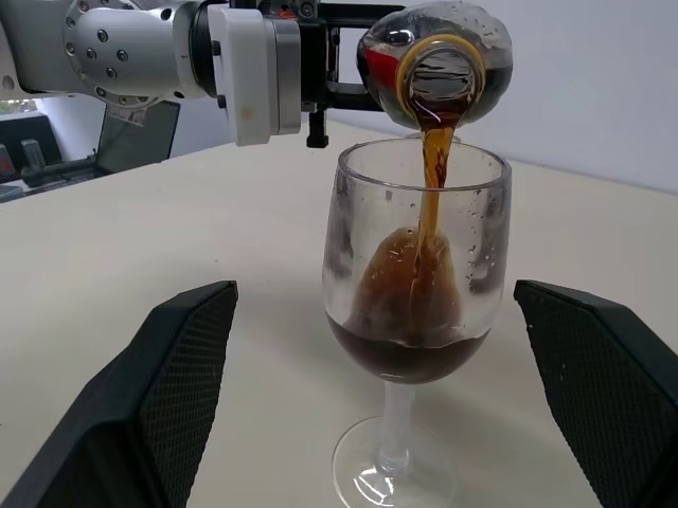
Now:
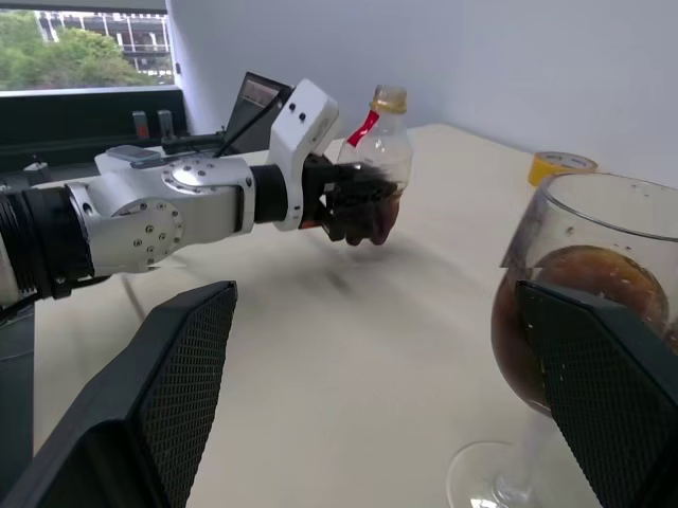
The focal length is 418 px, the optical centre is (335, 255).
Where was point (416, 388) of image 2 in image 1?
[299, 382]
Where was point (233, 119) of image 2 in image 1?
[104, 141]
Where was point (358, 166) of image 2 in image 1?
moved
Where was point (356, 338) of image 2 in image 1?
[236, 343]
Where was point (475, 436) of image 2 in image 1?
[357, 416]
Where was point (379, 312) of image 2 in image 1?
[260, 314]
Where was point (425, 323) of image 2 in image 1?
[306, 316]
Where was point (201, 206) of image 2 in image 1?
moved
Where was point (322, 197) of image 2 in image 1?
moved
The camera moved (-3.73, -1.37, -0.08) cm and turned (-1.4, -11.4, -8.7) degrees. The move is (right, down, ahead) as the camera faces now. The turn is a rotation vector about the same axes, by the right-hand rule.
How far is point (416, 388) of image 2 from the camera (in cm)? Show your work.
Same point in image 1: (299, 382)
Lens distortion: small
Without the rotation = (299, 382) rotated by (1.4, 11.4, 8.7) degrees = (364, 370)
Parallax in x = 364 - 416 = -52 px
Pixels from centre = 364 - 335 = 29 px
Depth = (focal length * move right - pixels from centre * move ahead) / parallax = (418 * (-3.73) - 29 * (-0.08)) / (-52) = (-1559.14 - (-2.32)) / (-52) = -1556.82 / (-52) = 29.9 cm
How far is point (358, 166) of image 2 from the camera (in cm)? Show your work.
Same point in image 1: it moved, so can't triangulate
Depth ~ 36.7 cm
